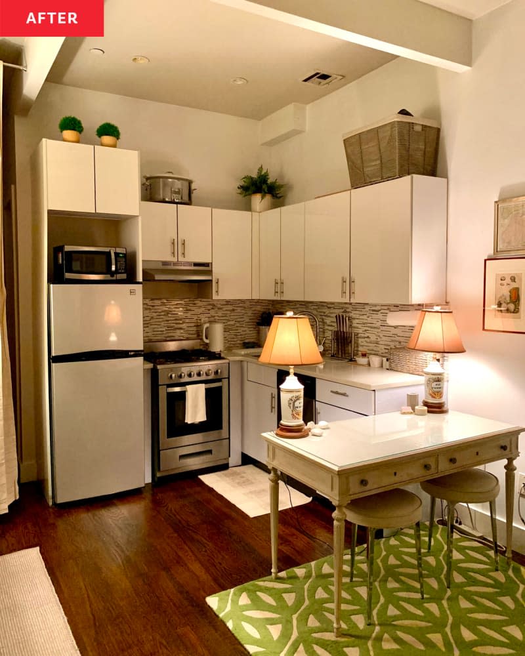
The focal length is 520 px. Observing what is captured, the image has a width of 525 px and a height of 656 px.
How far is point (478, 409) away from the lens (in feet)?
10.6

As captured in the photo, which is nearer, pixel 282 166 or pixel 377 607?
pixel 377 607

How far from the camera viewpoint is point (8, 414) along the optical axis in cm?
352

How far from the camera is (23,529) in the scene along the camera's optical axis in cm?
334

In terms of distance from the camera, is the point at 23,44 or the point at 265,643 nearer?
the point at 265,643

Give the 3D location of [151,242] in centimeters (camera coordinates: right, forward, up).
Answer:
(-90, 421, 69)

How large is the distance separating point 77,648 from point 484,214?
3103 mm

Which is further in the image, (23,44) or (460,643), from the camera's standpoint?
(23,44)

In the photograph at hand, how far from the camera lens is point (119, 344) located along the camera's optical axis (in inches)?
149

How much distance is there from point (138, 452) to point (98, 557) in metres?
1.01

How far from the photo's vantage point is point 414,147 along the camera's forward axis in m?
3.29

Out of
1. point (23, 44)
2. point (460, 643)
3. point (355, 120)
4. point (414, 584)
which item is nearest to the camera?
point (460, 643)

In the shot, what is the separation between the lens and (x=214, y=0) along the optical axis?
7.80ft

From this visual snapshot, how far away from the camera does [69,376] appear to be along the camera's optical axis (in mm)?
3604

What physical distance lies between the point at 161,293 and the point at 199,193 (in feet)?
3.32

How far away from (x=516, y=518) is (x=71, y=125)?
382 centimetres

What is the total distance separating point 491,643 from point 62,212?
350 cm

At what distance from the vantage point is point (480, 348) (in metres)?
3.21

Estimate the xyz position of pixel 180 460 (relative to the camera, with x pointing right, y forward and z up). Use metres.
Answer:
(-0.65, 4.19, -1.06)

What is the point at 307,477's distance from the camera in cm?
239

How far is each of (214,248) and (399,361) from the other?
72.2 inches

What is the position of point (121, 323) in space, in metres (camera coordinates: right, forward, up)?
(-1.02, 3.78, 0.03)

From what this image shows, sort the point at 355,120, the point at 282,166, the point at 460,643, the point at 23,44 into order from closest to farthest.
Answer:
the point at 460,643
the point at 23,44
the point at 355,120
the point at 282,166
